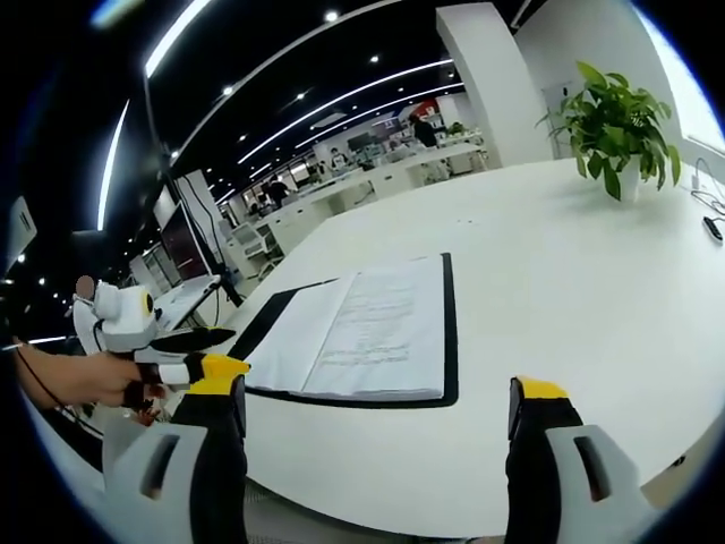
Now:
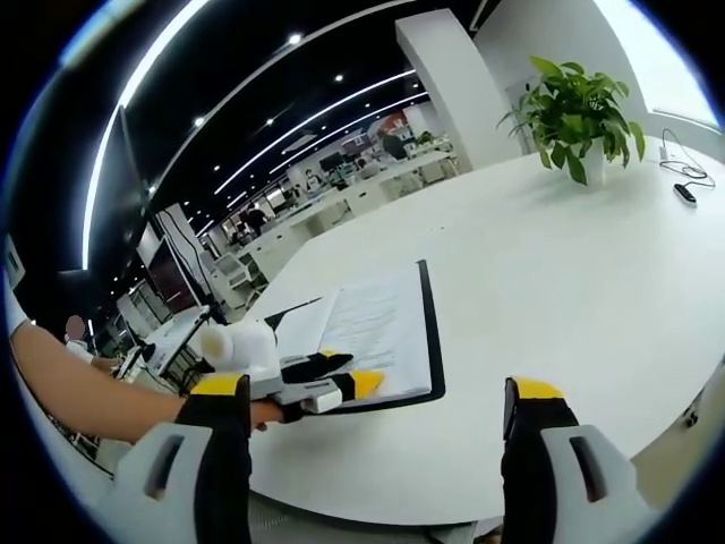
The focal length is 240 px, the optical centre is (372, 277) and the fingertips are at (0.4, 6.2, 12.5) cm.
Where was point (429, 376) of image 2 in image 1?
[443, 380]
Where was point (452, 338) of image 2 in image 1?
[471, 340]
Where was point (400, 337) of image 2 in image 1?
[416, 332]
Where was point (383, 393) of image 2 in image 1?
[393, 391]
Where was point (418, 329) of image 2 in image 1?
[436, 326]
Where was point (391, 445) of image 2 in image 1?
[396, 448]
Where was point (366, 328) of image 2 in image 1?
[381, 316]
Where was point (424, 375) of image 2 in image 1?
[437, 377]
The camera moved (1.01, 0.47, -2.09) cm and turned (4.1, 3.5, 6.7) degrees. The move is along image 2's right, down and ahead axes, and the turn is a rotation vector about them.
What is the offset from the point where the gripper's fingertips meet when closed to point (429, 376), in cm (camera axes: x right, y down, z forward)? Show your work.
Same point in image 1: (443, 380)
Lens distortion: small
Without the rotation = (443, 380) rotated by (-4.1, -3.5, -6.7) degrees = (442, 390)
Disparity in y = 390 − 376 = 14 px
Pixels from centre = 390 − 277 = 113 px
Depth = (focal length × move down − pixels from centre × move ahead) ÷ disparity = (240 × 0.47 − 113 × (-2.09)) ÷ 14 = (112.8 − (-236.17)) ÷ 14 = 348.97 ÷ 14 = 24.9 cm
Right of the camera ≈ 6.5 cm
Down from the camera ≈ 11.3 cm
Offset = (right, down, depth) − fingertips = (6.5, 11.3, 24.9) − (0.4, 6.2, 12.5) = (6.1, 5.1, 12.4) cm
Between the fingers? no
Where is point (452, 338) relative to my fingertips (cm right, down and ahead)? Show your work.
Same point in image 1: (471, 340)
Lens distortion: too large to triangulate
Depth ≈ 29.2 cm
Right of the camera ≈ 10.5 cm
Down from the camera ≈ 7.9 cm
Offset = (right, down, depth) − fingertips = (10.5, 7.9, 29.2) − (0.4, 6.2, 12.5) = (10.1, 1.7, 16.7) cm
Between the fingers? no
